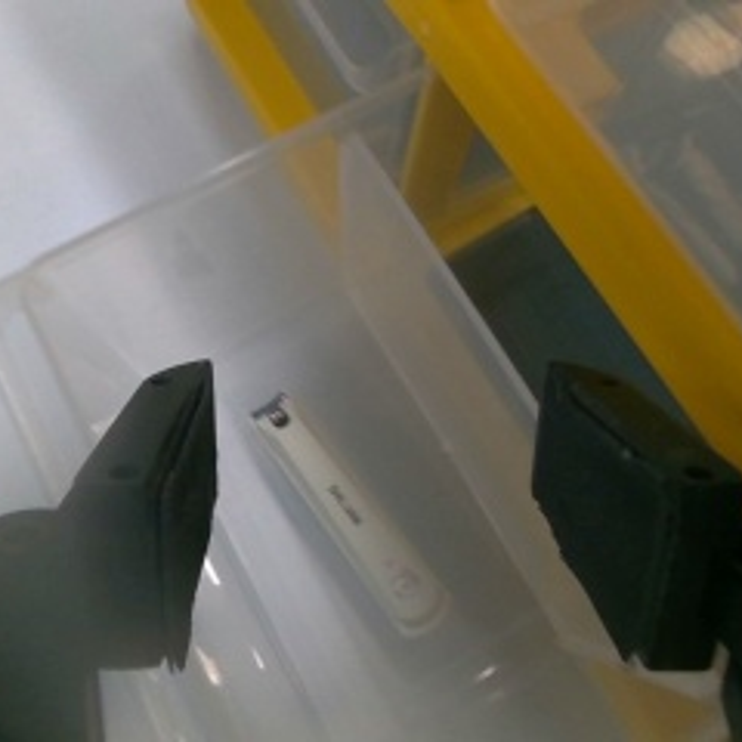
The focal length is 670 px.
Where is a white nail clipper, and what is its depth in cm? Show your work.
Pixel: (384, 558)
Edge pixels: (272, 403), (433, 626)
Size in the image = sqrt((433 - 272)^2 + (626 - 403)^2) = 275 px
True size ≈ 6.9 cm
Depth = focal length * true size / size in the image = 670 * 6.9 / 275 = 16.8 cm
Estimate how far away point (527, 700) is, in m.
0.19
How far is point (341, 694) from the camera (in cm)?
19.2
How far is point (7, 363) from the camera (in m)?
0.22
